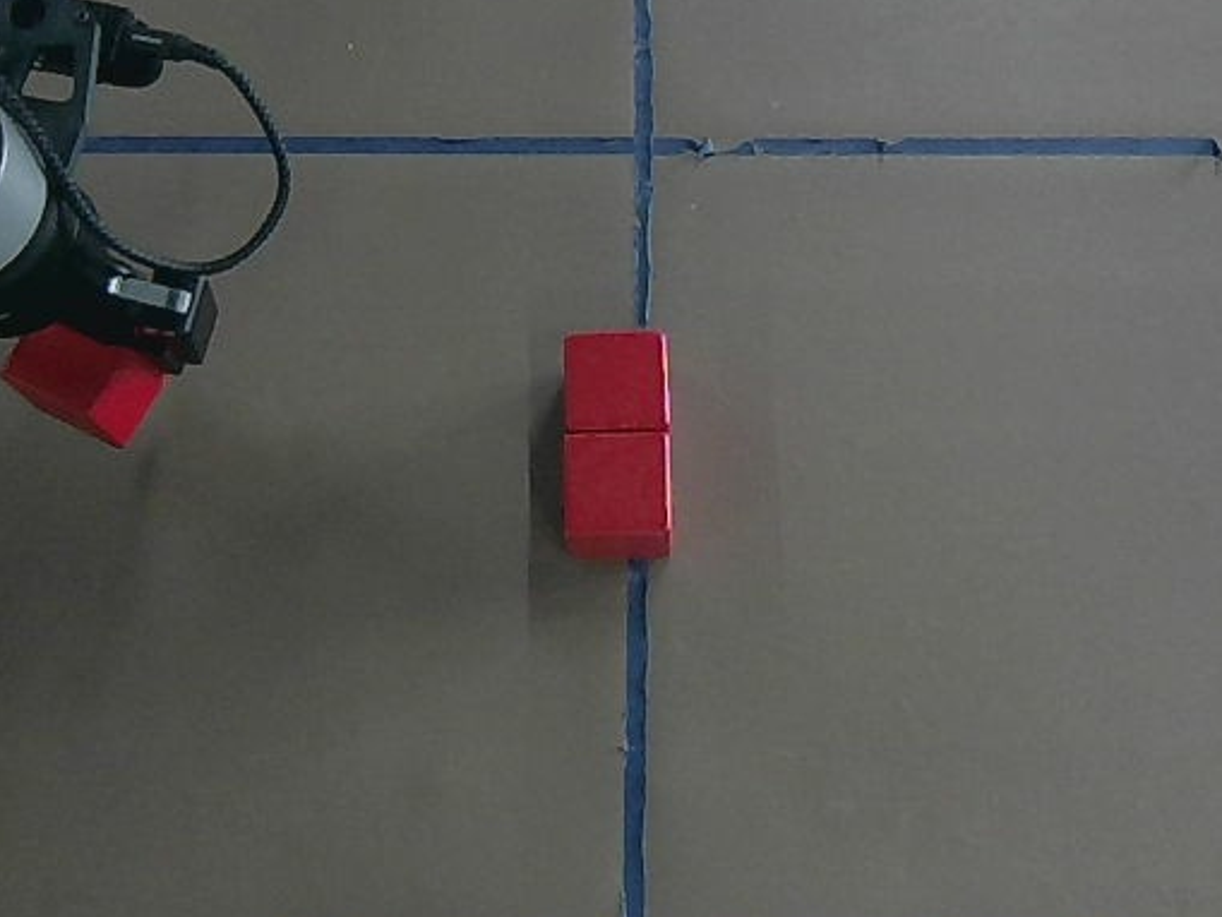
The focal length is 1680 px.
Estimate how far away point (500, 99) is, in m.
0.91
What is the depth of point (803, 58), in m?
0.92
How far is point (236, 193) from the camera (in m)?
0.89
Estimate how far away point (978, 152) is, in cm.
89.8
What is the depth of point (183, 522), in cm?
82.3
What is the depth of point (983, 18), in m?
0.93
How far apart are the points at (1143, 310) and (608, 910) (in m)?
0.40
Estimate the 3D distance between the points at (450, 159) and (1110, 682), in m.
0.43
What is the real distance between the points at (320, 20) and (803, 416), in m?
0.35
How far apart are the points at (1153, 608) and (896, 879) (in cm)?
18.2
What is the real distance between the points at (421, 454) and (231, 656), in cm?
13.1
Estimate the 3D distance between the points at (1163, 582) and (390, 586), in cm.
37.6
